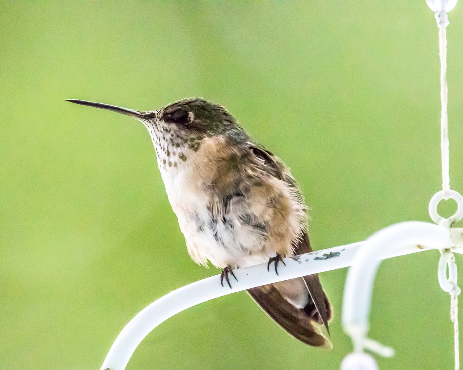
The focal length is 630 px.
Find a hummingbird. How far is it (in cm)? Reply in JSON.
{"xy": [235, 206], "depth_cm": 12.9}
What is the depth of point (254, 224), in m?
0.130
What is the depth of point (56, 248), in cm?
18.3
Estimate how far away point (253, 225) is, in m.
0.130
